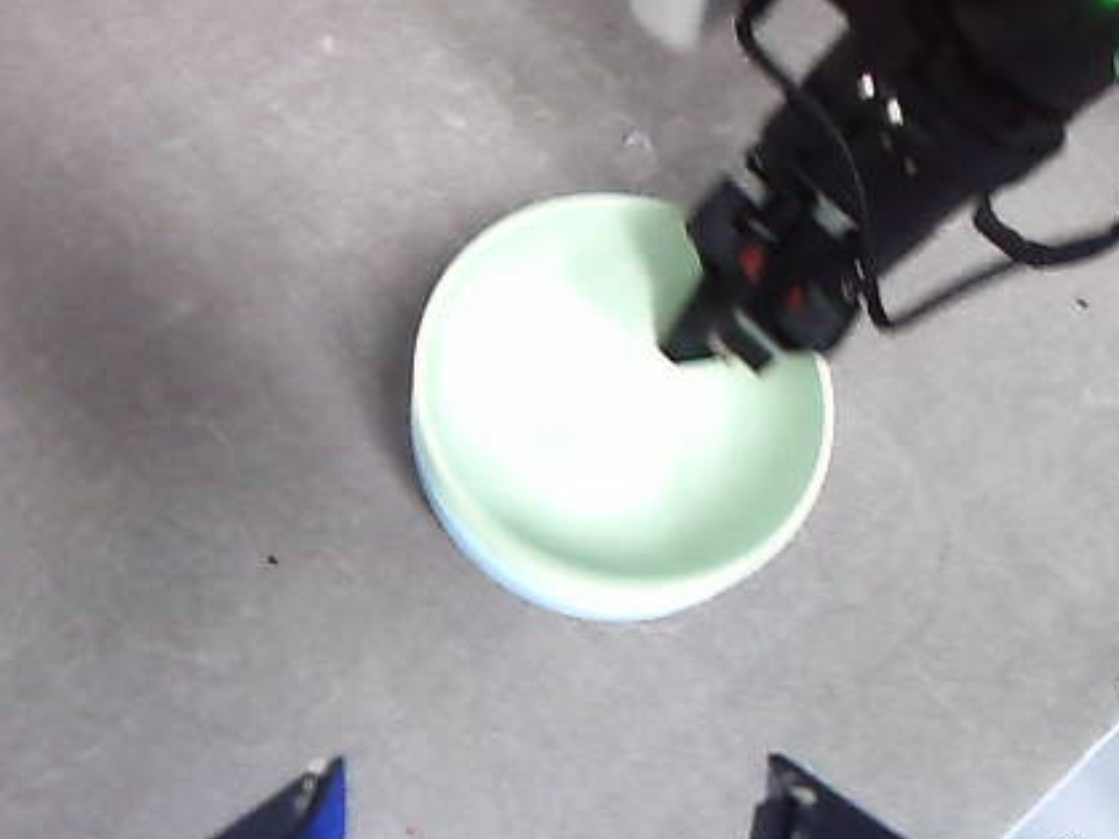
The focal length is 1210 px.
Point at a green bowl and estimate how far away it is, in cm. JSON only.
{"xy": [620, 484], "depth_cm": 44.3}
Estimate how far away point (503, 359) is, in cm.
44.1
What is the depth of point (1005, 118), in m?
0.316
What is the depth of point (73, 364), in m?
0.457
